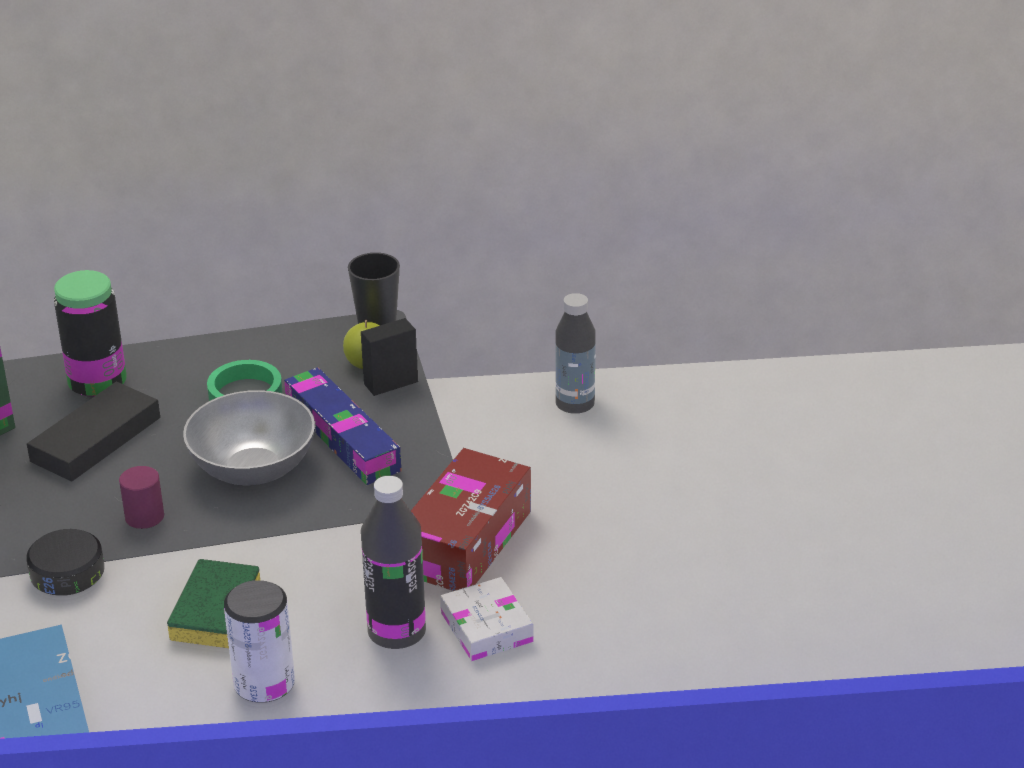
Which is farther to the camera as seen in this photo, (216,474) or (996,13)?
(996,13)

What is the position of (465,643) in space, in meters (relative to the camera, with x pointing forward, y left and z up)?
(2.255, 0.051, -0.284)

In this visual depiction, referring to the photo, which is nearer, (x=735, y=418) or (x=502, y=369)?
(x=735, y=418)

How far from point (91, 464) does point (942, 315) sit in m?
1.333

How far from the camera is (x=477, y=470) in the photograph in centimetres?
241.7

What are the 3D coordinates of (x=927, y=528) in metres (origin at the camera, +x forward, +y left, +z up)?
(2.427, -0.489, -0.170)

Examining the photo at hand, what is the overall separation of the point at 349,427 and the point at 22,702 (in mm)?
548

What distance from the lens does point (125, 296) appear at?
299.1 centimetres

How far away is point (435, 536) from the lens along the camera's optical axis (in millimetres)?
2319

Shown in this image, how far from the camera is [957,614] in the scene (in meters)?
2.304

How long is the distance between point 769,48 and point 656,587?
2.884 ft

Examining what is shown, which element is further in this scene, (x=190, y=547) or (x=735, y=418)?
(x=735, y=418)

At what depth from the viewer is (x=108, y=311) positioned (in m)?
2.600

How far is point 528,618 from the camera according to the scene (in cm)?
226.6

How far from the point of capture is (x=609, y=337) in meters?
3.108

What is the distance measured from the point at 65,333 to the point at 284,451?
32.3 centimetres

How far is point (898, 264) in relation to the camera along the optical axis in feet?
10.095
